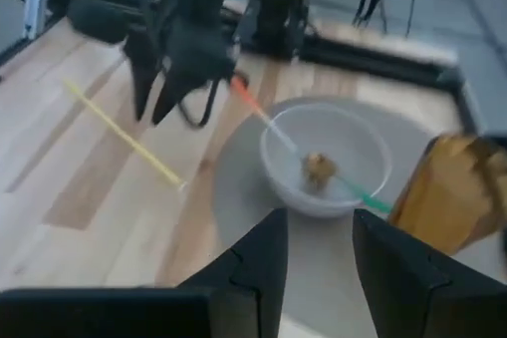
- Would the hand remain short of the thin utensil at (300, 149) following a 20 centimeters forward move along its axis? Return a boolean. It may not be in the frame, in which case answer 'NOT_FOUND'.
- true
